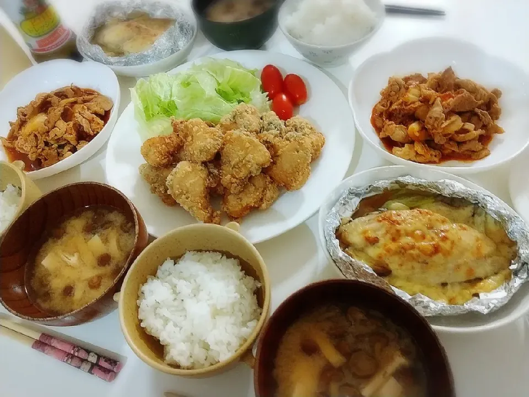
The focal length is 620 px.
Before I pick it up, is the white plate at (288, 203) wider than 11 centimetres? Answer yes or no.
Yes.
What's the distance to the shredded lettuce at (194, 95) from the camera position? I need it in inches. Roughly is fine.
The depth is 27 inches.
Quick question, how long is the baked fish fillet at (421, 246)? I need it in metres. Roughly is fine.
It measures roughly 0.15 metres.
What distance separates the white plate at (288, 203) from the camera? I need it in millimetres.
Looks like 598 millimetres.
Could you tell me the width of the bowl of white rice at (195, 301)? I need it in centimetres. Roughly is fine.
12 centimetres or so.
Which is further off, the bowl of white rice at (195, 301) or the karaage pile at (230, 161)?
The karaage pile, by depth.
